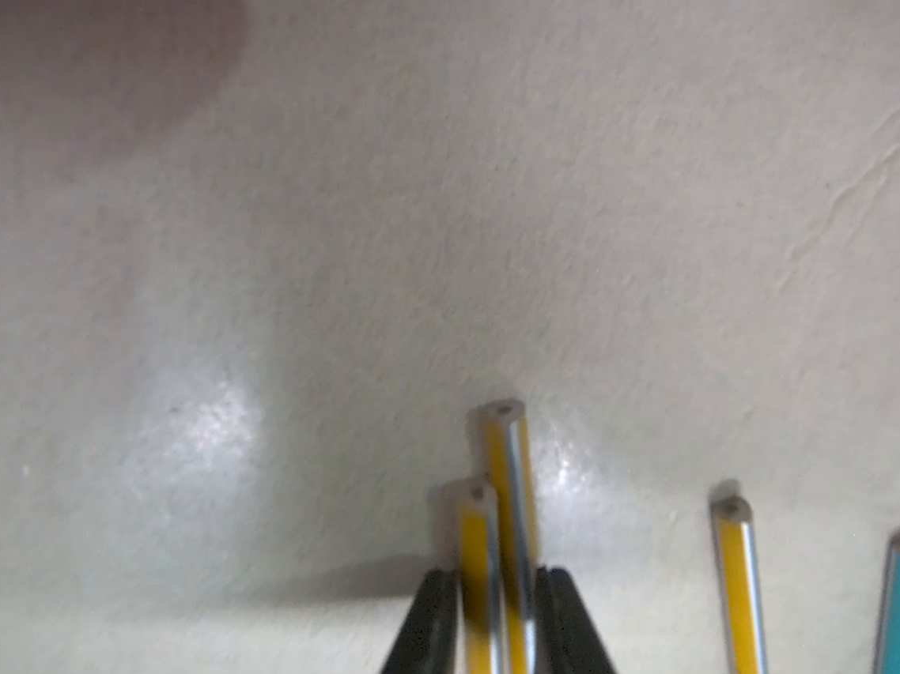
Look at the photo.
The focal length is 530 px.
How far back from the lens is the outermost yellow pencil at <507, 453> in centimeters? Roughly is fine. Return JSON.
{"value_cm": 9}

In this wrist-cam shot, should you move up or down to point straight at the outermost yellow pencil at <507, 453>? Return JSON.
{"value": "up"}

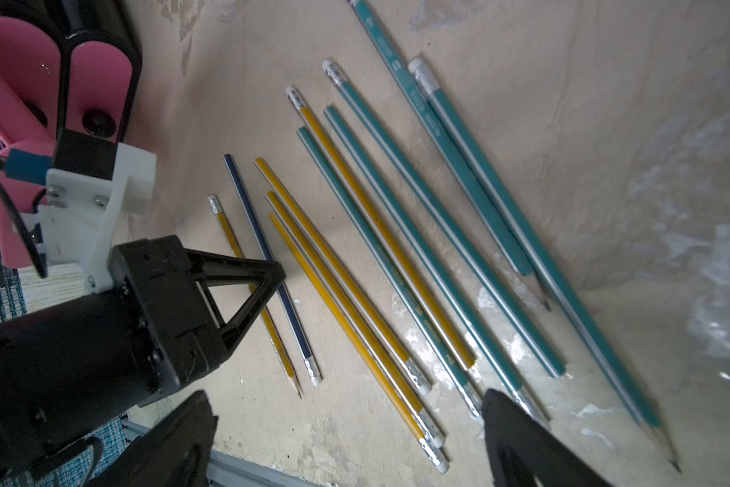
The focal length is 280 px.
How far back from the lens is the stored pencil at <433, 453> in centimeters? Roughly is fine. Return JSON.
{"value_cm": 16}

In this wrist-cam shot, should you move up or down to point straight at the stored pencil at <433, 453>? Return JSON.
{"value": "down"}

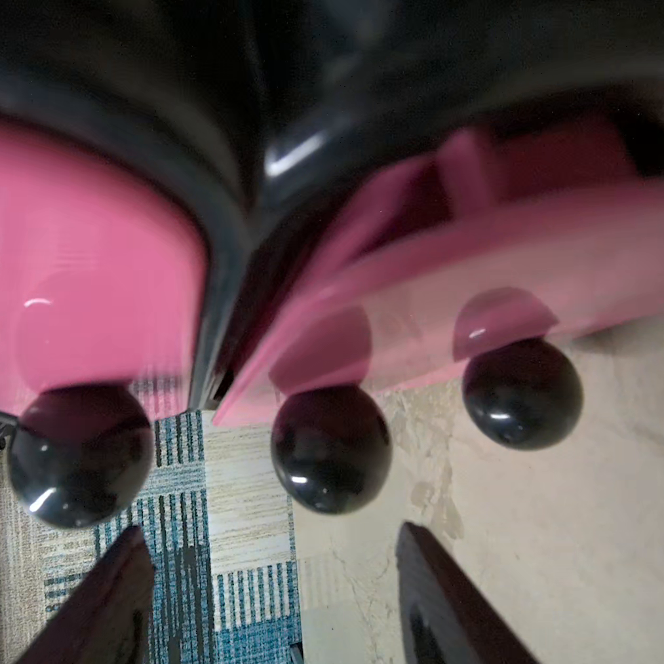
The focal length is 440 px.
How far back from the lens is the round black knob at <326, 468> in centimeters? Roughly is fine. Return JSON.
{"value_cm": 12}

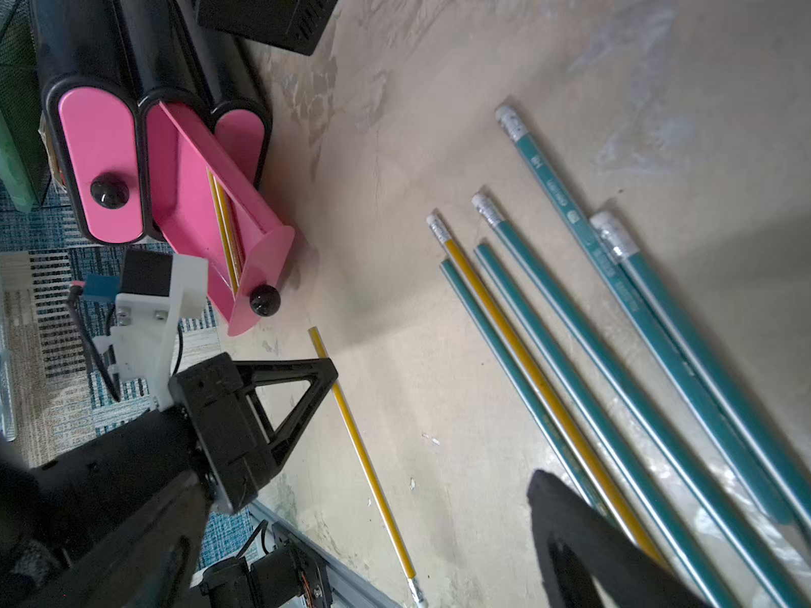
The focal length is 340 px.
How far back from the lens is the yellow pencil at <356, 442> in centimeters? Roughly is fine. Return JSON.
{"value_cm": 32}

